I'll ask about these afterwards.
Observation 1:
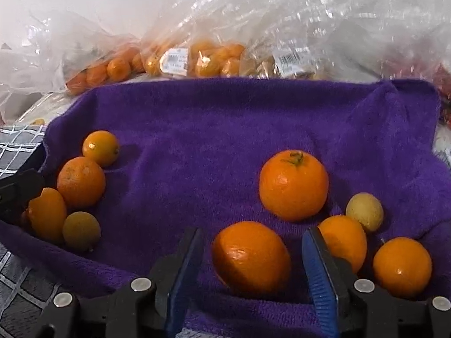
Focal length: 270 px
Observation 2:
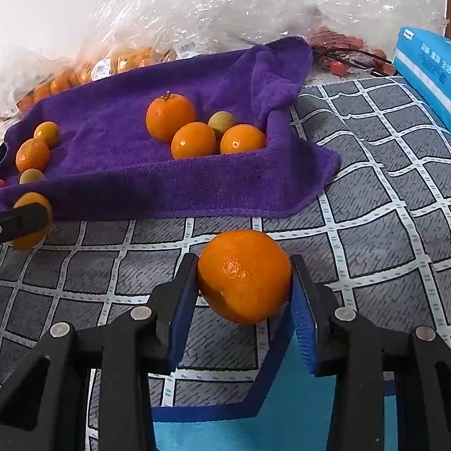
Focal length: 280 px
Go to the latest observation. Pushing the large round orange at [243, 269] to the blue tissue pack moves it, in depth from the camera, farther
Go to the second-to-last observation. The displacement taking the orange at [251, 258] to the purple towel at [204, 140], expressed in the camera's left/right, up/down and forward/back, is 42 millimeters left, 64 millimeters up and 124 millimeters forward.
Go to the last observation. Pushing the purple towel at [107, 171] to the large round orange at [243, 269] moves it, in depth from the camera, closer
